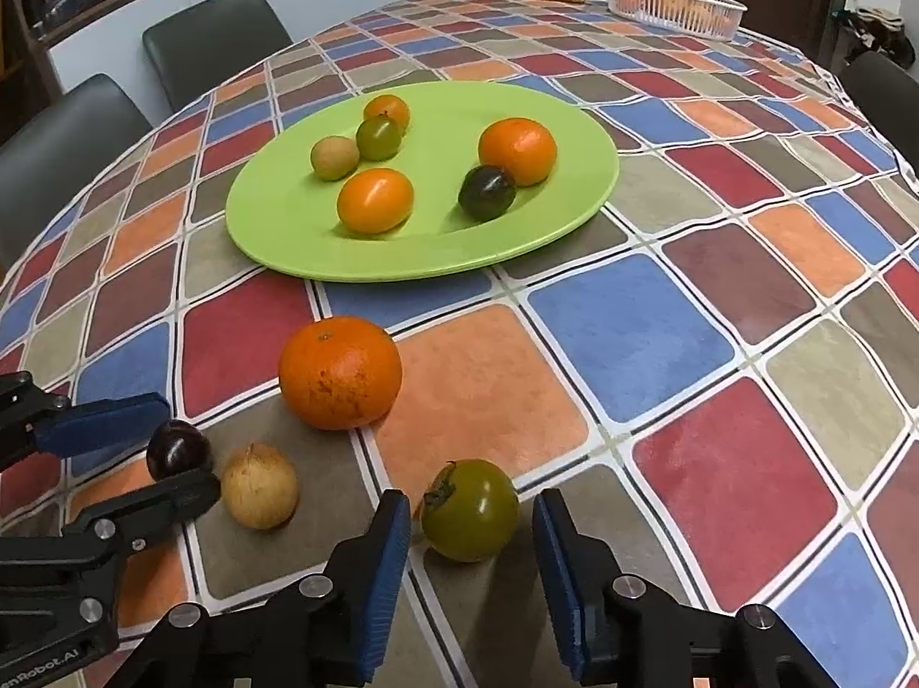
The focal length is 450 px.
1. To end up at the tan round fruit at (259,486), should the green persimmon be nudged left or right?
Left
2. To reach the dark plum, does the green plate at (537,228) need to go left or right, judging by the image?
Left
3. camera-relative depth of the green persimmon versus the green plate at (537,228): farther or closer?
Closer
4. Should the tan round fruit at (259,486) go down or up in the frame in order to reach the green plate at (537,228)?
Up
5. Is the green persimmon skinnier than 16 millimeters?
No
